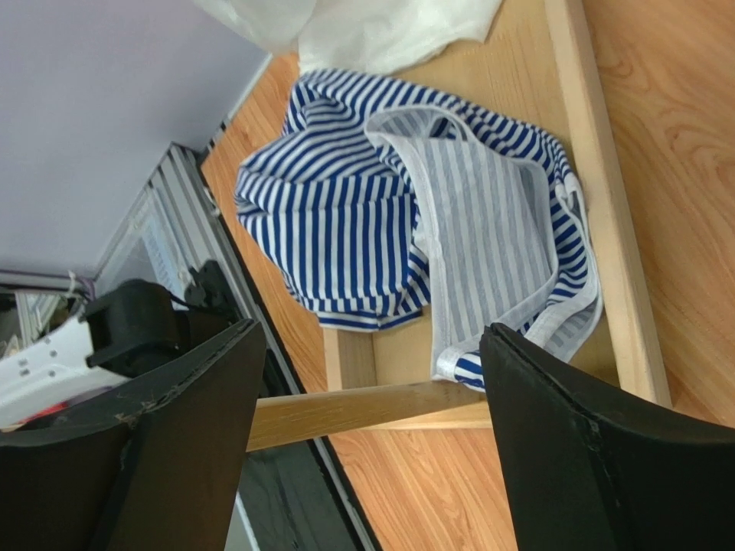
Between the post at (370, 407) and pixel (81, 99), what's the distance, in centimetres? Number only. 57.9
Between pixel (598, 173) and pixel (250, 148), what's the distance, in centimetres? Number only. 41.7
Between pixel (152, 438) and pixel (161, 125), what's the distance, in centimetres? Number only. 68.8
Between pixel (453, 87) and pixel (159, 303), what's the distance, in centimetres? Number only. 32.9
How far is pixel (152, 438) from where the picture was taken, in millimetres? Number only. 79
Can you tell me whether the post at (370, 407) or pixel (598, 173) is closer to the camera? post at (370, 407)
